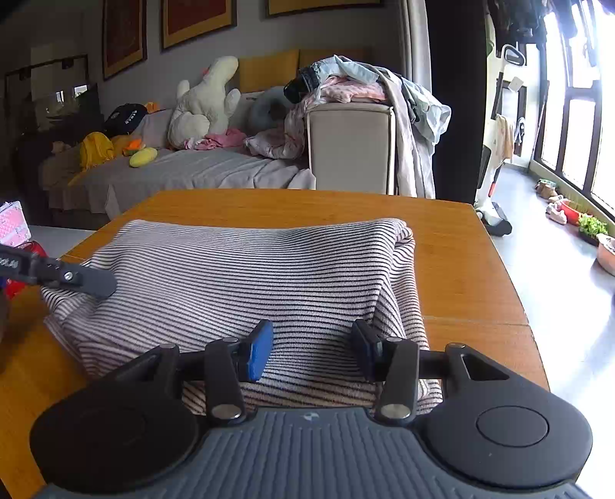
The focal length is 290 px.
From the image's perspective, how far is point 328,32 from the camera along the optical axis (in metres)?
1.24

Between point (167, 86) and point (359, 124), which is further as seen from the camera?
point (167, 86)

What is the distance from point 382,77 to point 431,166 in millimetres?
545

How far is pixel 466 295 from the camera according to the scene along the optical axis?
227 millimetres

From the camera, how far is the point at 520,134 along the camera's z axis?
271.0 cm

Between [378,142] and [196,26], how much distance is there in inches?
70.15

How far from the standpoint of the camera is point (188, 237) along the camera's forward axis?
0.23 m

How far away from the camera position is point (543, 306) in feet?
3.11

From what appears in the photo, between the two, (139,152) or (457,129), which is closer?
(457,129)

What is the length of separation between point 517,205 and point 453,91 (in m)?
1.46

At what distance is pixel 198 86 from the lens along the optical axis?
53.15 inches

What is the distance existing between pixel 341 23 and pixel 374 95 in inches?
37.33

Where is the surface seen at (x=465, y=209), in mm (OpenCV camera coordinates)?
(235, -78, 386)

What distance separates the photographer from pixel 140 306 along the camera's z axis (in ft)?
0.48

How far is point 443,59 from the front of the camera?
0.88 meters

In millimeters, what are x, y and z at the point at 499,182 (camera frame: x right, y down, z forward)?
(1914, -799, 2380)

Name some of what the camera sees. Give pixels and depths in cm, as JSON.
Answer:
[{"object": "beige armrest", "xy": [349, 150], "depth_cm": 76.8}, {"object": "white soft toy", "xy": [203, 103], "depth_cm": 133.9}]

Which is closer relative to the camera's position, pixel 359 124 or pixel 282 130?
pixel 359 124
